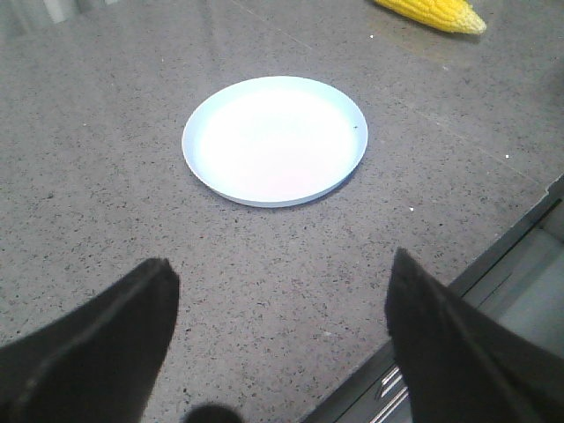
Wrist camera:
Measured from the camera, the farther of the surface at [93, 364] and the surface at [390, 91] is the surface at [390, 91].
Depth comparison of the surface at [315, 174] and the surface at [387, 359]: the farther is the surface at [315, 174].
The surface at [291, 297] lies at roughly 33.4 cm from the camera.
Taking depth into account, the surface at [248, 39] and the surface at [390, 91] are 21.6 cm apart.
